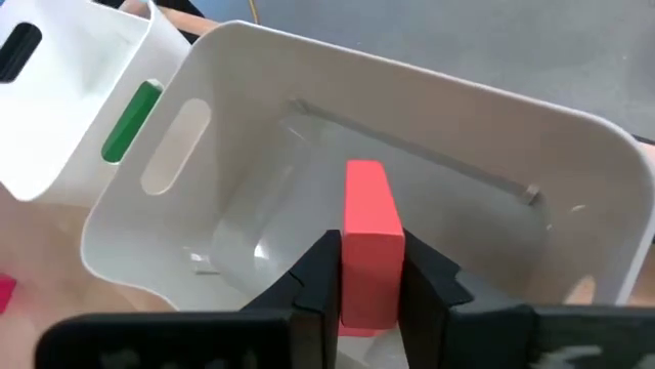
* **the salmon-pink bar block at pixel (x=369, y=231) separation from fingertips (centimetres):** 3
